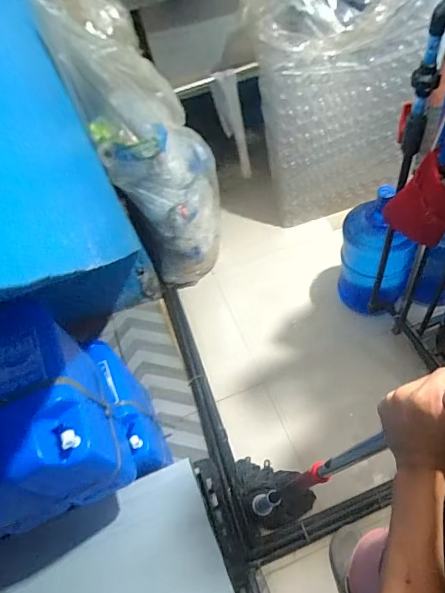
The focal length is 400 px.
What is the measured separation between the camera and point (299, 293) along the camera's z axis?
190.1 centimetres

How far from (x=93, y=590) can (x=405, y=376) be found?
3.722ft

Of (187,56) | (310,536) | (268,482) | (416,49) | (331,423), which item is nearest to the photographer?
(310,536)

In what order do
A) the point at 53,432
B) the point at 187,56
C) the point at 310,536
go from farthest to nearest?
the point at 187,56 → the point at 310,536 → the point at 53,432

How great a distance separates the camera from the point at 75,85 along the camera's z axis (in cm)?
127.6

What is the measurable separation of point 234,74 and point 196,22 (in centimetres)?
19.5

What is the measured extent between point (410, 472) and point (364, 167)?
1.71 m

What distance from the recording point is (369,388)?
52.76 inches

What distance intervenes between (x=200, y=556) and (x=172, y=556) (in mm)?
67

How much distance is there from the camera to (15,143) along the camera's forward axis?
1.37 metres

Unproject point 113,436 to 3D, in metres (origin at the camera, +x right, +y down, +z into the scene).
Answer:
(-0.242, 0.337, 0.933)

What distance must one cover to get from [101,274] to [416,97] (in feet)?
3.82

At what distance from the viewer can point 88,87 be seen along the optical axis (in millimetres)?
1289

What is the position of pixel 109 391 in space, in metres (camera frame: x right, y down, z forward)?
(-0.294, 0.280, 1.129)

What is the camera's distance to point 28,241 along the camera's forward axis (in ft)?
5.04

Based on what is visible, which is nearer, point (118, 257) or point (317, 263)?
point (118, 257)

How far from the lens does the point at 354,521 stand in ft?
3.41

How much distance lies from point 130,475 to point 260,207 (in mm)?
1372

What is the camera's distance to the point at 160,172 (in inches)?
56.54

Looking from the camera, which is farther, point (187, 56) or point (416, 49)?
point (187, 56)

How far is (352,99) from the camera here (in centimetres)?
161.9

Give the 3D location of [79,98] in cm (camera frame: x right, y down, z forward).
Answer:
(-36.7, -50.8, 130.2)

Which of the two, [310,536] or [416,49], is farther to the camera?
[416,49]
